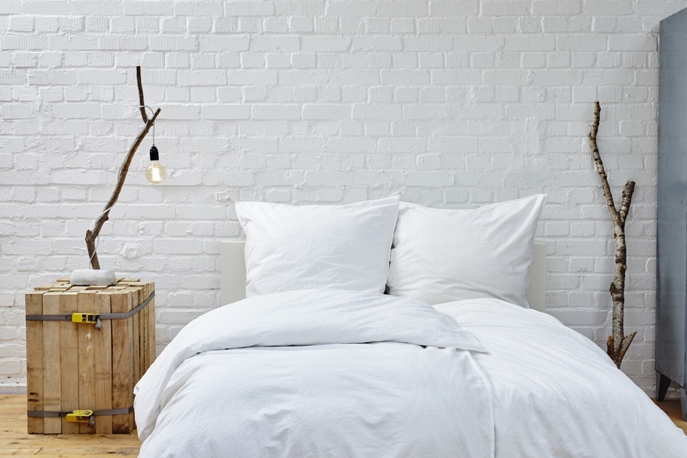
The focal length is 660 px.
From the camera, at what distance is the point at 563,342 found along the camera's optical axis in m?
2.00

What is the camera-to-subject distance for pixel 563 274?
3.19m

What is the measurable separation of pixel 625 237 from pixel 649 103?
2.12 feet

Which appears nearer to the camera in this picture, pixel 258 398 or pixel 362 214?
pixel 258 398

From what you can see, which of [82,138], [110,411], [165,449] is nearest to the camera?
[165,449]

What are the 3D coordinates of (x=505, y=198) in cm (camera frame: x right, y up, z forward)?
(78, 15, 316)

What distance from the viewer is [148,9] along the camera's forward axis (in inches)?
122

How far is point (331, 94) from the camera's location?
10.3 ft

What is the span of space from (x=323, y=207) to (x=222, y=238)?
1.95ft

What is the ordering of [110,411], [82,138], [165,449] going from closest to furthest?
[165,449] < [110,411] < [82,138]

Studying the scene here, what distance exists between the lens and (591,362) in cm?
185

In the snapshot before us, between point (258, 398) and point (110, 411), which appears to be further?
point (110, 411)

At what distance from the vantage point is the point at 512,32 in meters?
3.12

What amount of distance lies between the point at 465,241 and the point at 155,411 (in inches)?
56.4

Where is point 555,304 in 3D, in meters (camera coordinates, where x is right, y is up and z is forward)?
(1.03, -0.36, 3.20)

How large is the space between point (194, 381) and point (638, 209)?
2.38 metres

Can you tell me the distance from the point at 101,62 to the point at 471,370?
2.34m

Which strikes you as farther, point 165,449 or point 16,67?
point 16,67

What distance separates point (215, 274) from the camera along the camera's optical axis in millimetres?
3178

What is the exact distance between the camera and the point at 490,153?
3.15 meters

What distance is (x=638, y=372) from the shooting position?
3.22m

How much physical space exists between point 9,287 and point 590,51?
9.81 feet

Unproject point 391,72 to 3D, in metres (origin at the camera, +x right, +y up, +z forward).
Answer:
(0.23, 0.74, 3.12)
